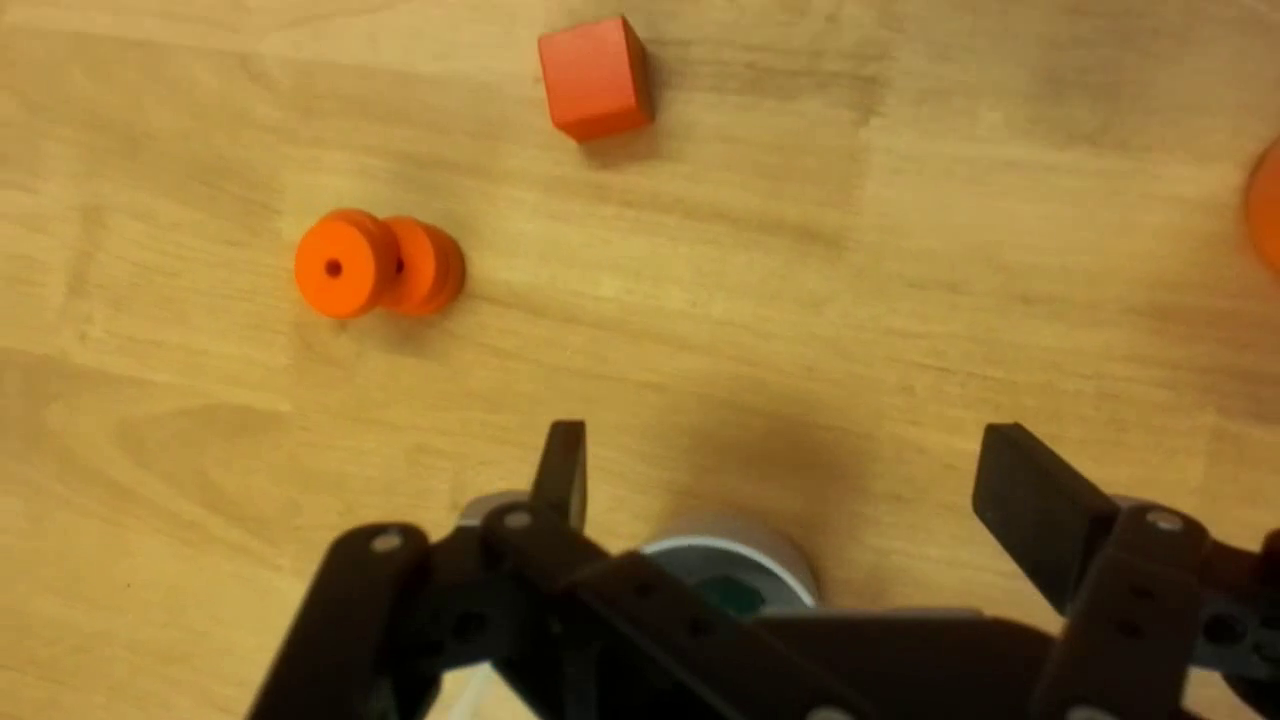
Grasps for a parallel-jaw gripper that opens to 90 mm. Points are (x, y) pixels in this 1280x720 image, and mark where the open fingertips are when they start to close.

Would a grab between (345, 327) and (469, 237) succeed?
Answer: Yes

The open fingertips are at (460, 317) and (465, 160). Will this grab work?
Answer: No

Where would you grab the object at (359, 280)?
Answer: [[396, 342], [398, 189]]

